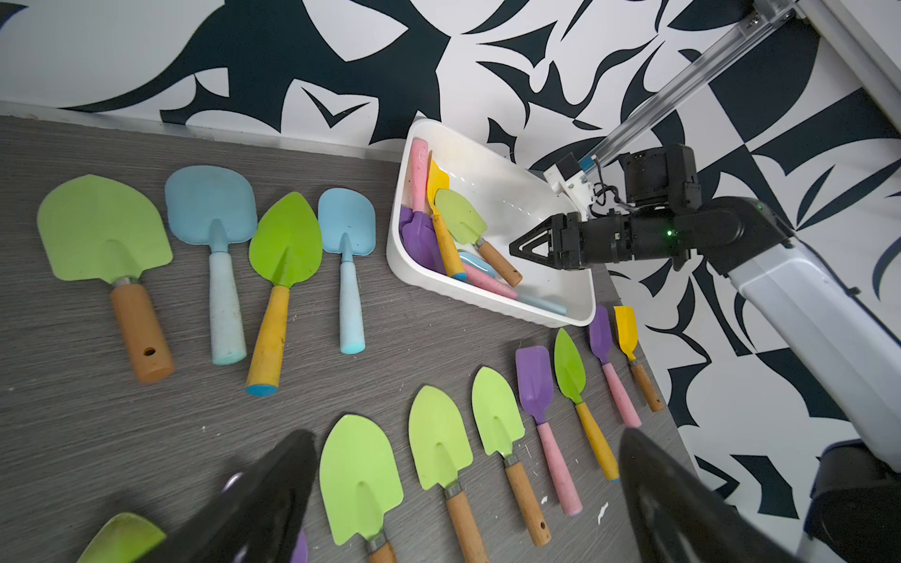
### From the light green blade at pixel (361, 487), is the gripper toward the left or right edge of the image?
right

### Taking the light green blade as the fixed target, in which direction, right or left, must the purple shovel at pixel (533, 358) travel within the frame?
left

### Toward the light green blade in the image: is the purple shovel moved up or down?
down

